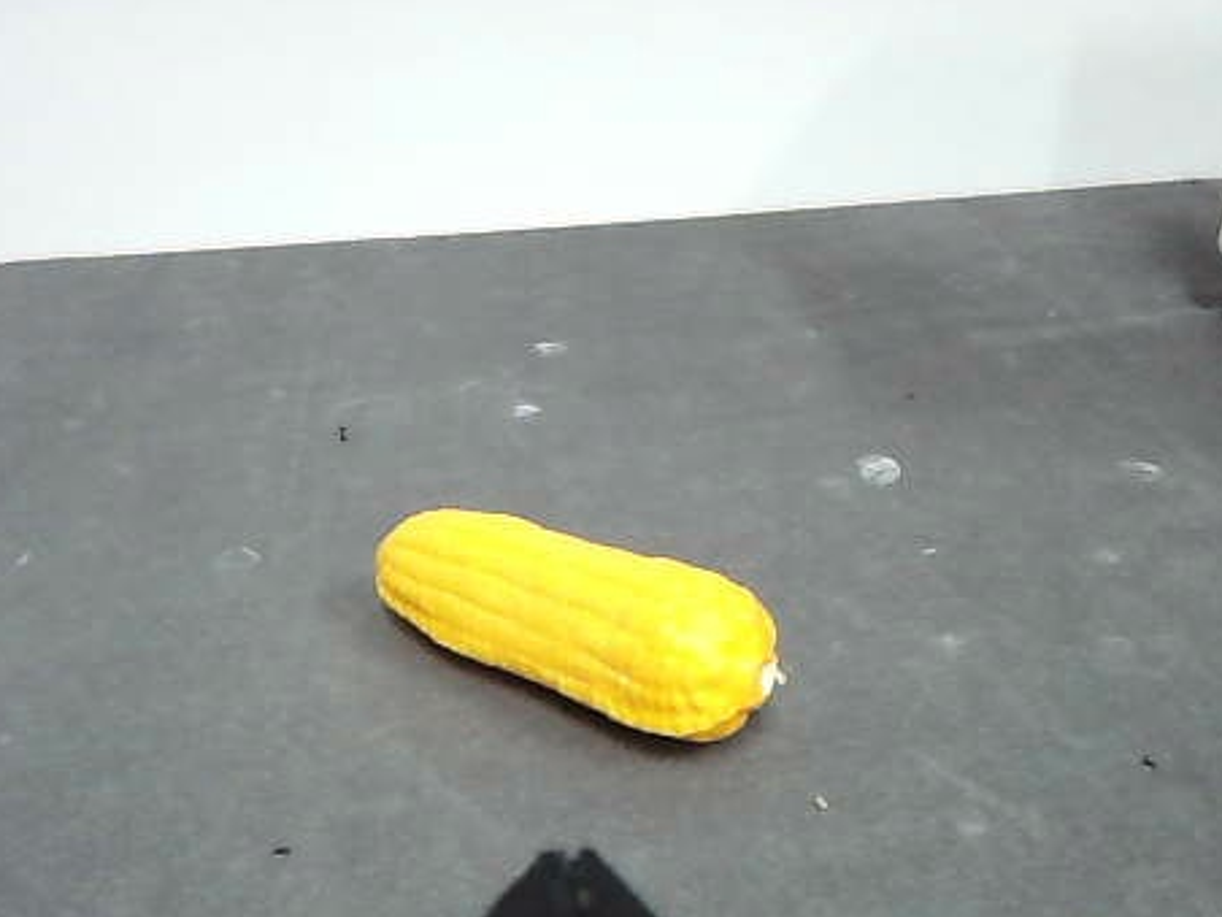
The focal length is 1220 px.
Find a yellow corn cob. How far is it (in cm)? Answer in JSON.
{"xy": [658, 642], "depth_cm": 30.3}
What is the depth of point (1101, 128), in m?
0.73
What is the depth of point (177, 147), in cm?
68.6
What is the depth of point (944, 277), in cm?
61.9
